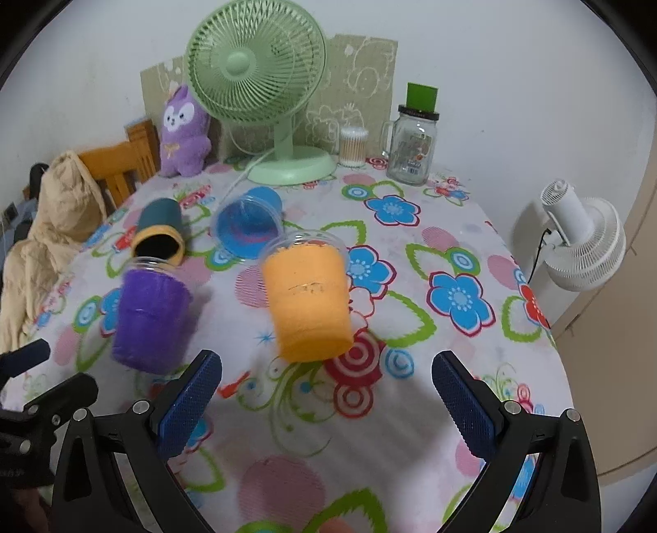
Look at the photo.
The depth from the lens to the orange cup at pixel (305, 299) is 0.167 m.
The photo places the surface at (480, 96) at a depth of 0.371 m.
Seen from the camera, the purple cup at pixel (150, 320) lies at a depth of 0.152 m.
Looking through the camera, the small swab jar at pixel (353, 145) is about 0.433 m away.
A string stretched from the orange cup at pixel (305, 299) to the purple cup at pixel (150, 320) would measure 0.118 m.
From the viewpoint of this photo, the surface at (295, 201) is 0.363 m away.
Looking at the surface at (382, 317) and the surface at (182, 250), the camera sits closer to the surface at (382, 317).
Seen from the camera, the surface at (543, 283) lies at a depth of 0.717 m.
